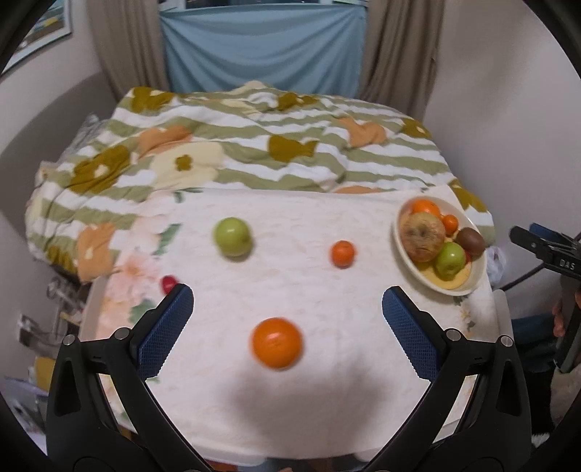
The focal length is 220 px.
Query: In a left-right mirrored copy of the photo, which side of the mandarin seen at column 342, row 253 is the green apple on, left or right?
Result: right
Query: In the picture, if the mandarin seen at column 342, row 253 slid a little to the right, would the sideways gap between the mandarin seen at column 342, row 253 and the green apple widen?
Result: yes
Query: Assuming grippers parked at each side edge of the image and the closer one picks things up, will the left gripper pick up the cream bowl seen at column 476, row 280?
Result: no
